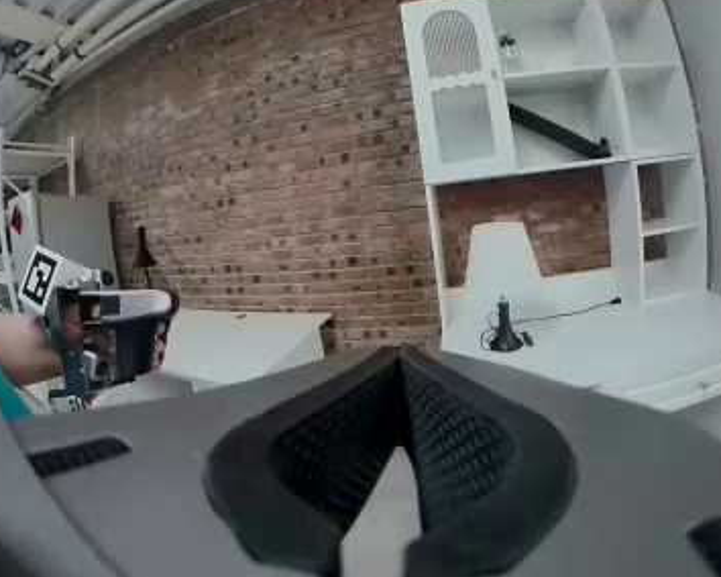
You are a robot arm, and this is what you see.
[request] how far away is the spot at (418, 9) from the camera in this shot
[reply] Roughly 0.738 m.
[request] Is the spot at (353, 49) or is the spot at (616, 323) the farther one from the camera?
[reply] The spot at (353, 49).
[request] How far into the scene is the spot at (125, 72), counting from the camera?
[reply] Roughly 1.577 m.
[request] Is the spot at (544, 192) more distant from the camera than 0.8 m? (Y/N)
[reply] Y.
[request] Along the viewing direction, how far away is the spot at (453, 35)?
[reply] Roughly 0.739 m.
